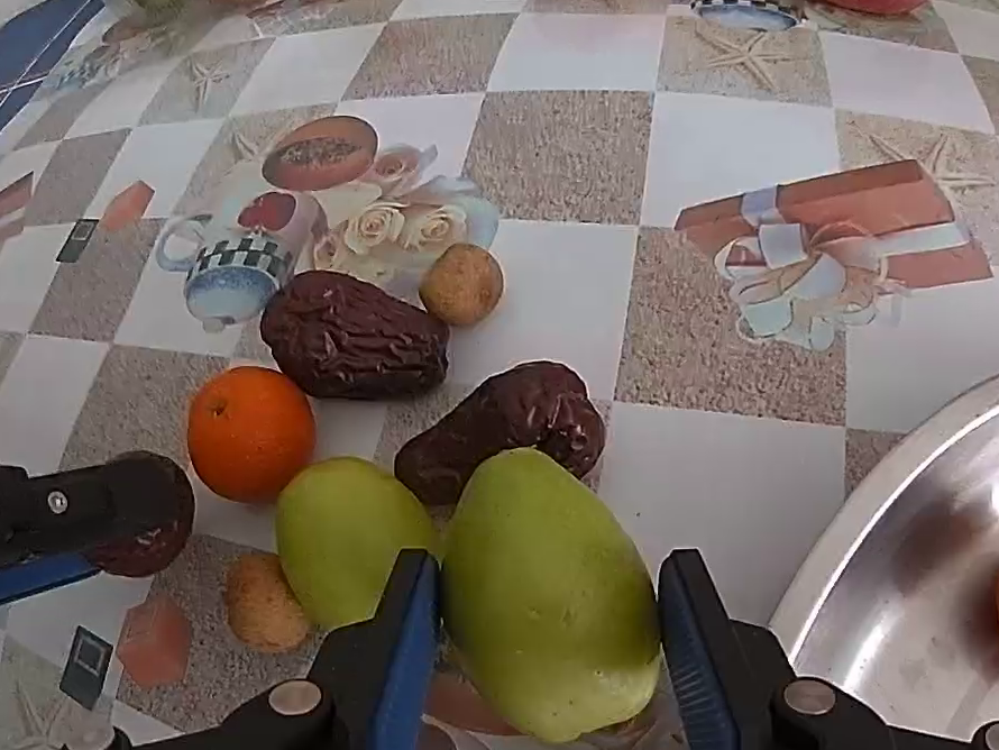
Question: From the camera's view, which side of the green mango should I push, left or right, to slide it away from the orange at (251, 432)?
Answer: Left

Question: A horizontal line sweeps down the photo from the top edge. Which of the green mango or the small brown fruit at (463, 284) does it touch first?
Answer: The small brown fruit

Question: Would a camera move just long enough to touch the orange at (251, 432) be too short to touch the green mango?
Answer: No

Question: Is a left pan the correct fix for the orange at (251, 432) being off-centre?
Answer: Yes

